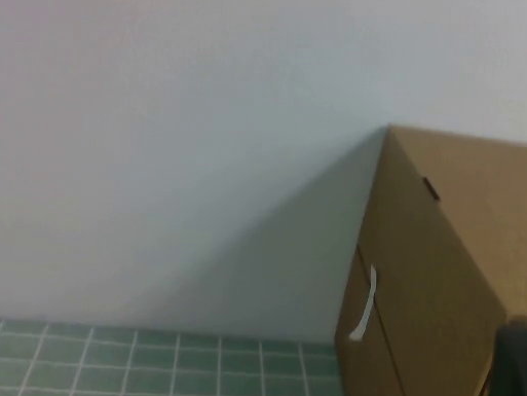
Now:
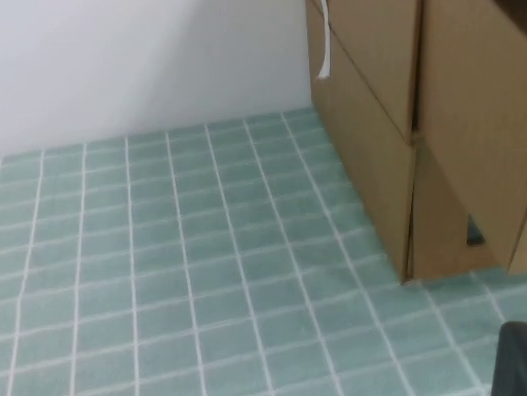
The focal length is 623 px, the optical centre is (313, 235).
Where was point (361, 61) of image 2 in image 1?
[401, 365]
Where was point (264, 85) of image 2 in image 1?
[290, 317]
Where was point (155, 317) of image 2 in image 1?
out of view
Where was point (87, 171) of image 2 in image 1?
[84, 365]
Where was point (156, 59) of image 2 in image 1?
[192, 270]
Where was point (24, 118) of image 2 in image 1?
[40, 293]
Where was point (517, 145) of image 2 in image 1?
out of view
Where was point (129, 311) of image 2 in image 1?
out of view
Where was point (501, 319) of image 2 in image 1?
out of view
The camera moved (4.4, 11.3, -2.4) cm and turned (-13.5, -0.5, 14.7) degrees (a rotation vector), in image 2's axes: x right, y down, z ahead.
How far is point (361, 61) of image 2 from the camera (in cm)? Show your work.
In image 1: (401, 365)
Lens distortion: small
With the camera's turn undone = (401, 365) rotated by (13.5, 0.5, -14.7) degrees = (416, 191)
Shift in y = 191 - 61 = 130 px
Pixels from centre = 191 - 235 = -44 px
Depth = (focal length * move down - pixels from centre * move ahead) / shift = (623 * 11.3 - (-44) * (-2.4)) / 130 = (7039.9 - 105.6) / 130 = 6934.3 / 130 = 53.3 cm
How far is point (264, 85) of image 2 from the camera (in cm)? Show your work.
In image 1: (290, 317)
Lens distortion: small
With the camera's turn undone = (290, 317) rotated by (13.5, 0.5, -14.7) degrees = (298, 174)
Shift in y = 174 - 85 = 89 px
Pixels from centre = 174 - 235 = -61 px
Depth = (focal length * move down - pixels from centre * move ahead) / shift = (623 * 11.3 - (-61) * (-2.4)) / 89 = (7039.9 - 146.4) / 89 = 6893.5 / 89 = 77.5 cm
